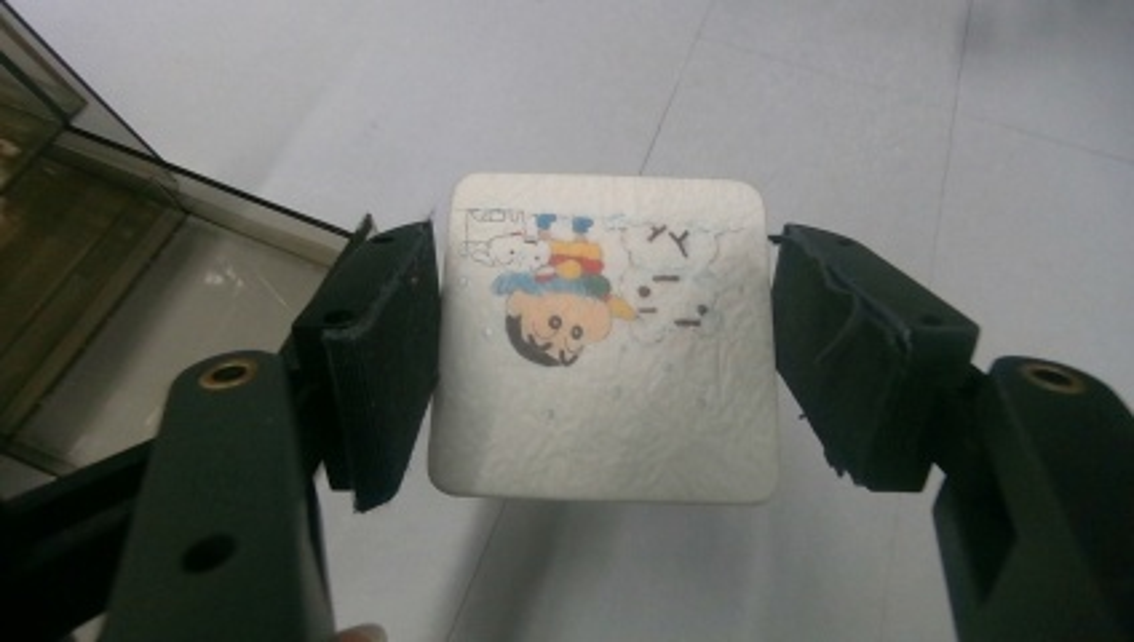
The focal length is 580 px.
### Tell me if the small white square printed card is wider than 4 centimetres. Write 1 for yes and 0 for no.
1

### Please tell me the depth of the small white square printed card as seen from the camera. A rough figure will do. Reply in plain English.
Around 9 centimetres.

